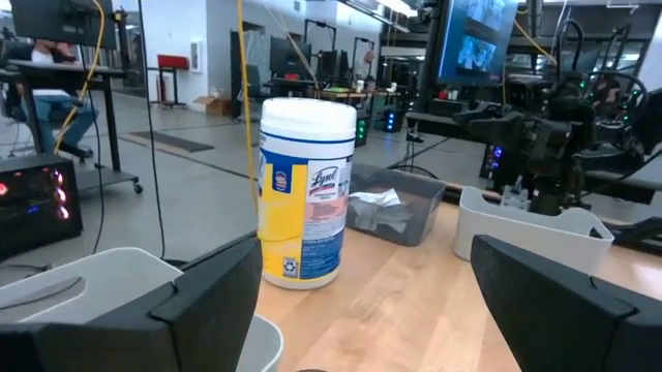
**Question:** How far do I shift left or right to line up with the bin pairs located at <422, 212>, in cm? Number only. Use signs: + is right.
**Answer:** 12.1

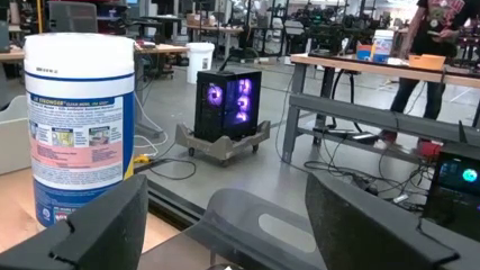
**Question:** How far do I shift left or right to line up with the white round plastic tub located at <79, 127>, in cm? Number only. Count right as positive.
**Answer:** -11.8

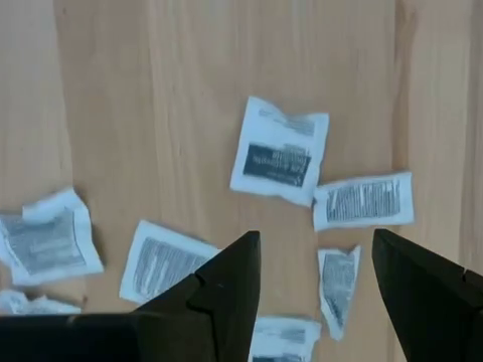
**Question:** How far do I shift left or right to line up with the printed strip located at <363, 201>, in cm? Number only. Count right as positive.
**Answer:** 3.8

